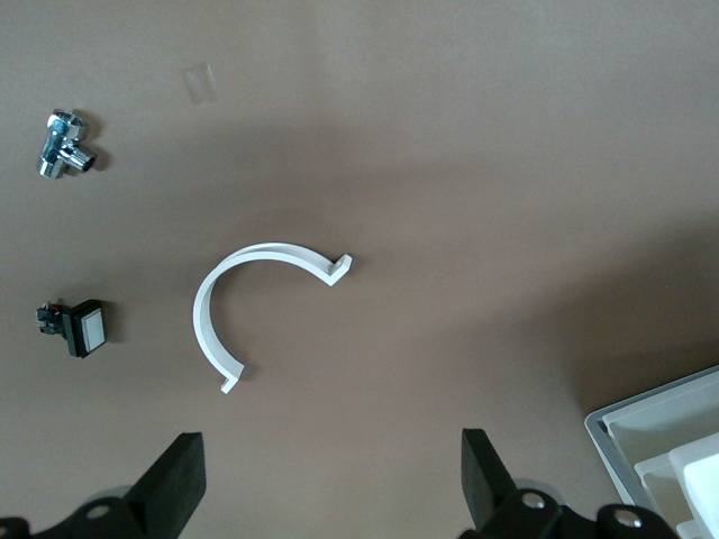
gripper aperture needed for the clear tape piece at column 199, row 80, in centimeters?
2.2 centimeters.
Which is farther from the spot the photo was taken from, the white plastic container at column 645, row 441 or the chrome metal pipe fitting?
The white plastic container.
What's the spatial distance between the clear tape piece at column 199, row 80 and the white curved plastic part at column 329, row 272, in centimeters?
19.2 centimeters.
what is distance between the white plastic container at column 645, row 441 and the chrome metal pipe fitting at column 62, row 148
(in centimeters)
61.3 centimeters.
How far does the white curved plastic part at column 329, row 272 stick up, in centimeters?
2.0 centimeters.
